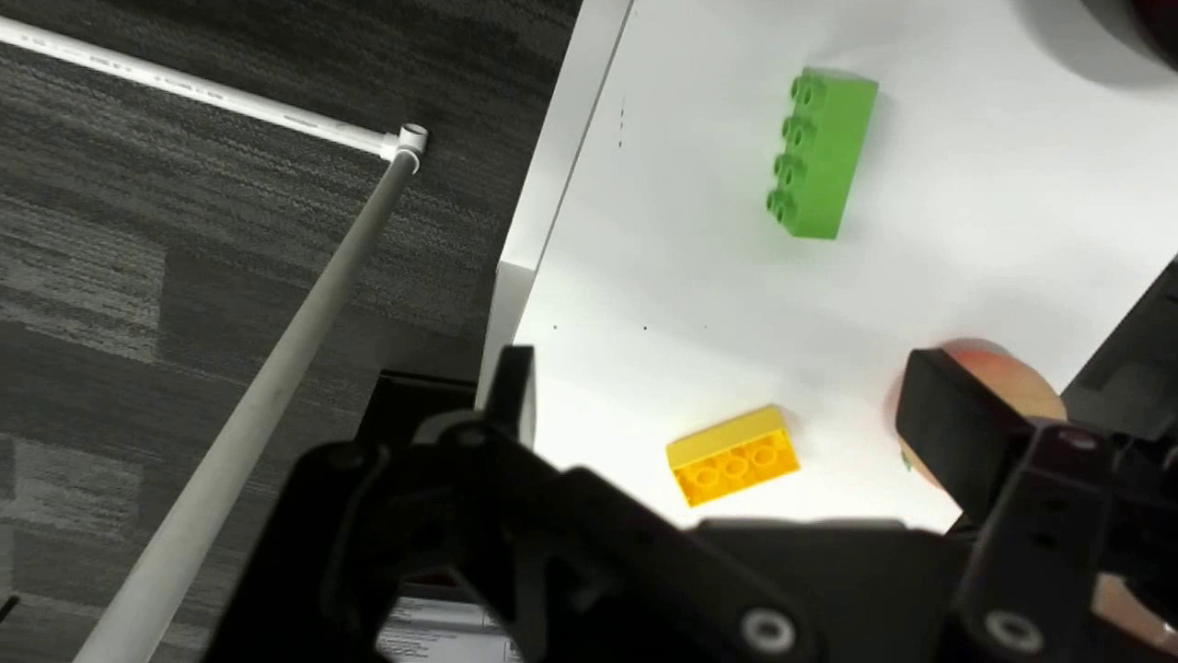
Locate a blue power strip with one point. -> No blue power strip in view
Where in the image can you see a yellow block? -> [733, 455]
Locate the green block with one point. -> [829, 155]
